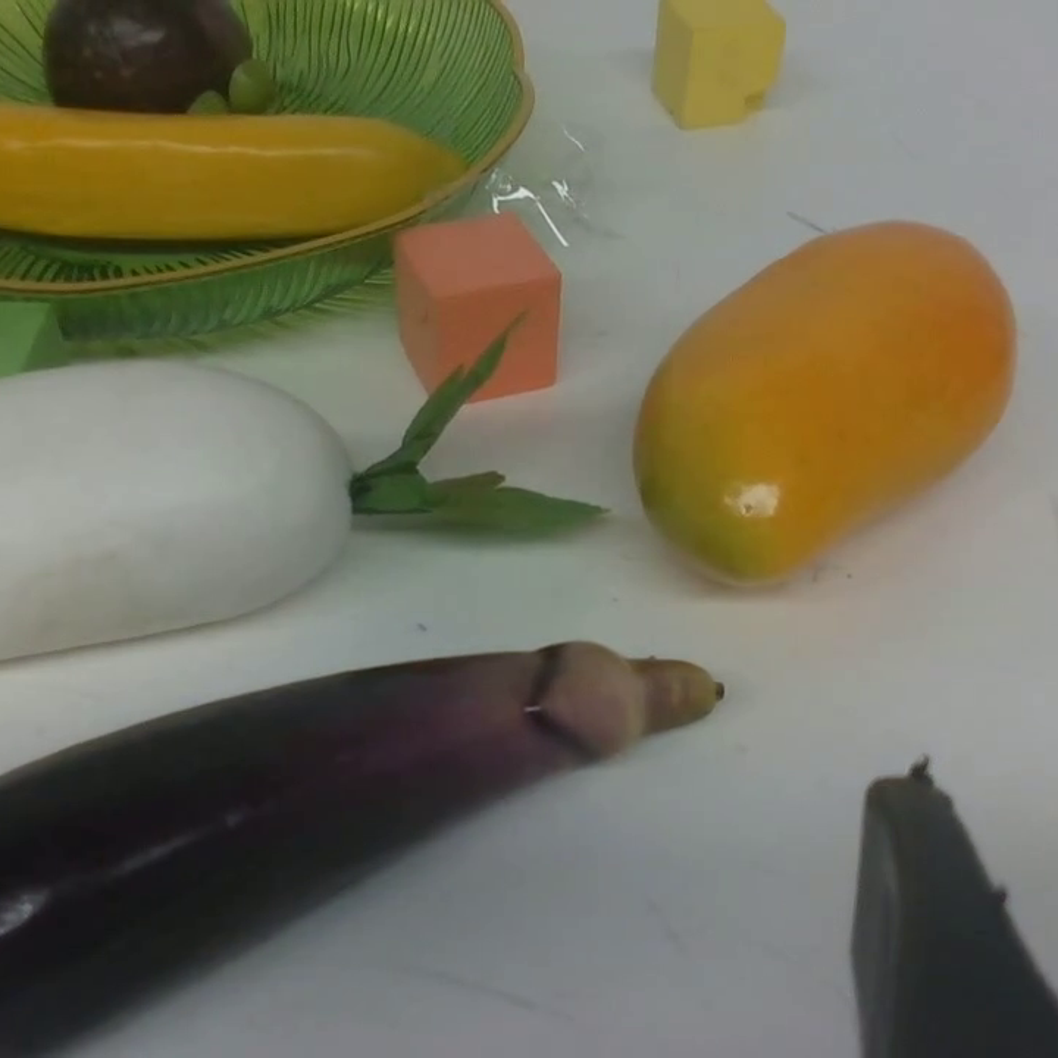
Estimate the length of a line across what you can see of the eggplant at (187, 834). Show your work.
Actual span ≈ 4.1 cm
Opposite edges: (130, 727), (248, 947)
Apparent span = √((248 - 130)² + (947 - 727)²) = 250 px
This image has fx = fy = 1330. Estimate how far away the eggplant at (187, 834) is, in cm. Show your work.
Depth = focal length × actual span / apparent span = 1330 × 4.1 / 250 = 21.8 cm
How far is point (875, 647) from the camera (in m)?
0.29
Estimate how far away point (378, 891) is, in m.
0.25
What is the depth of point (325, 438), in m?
0.29
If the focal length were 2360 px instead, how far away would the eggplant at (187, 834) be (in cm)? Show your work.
Depth = focal length × actual span / apparent span = 2360 × 4.1 / 250 = 38.7 cm
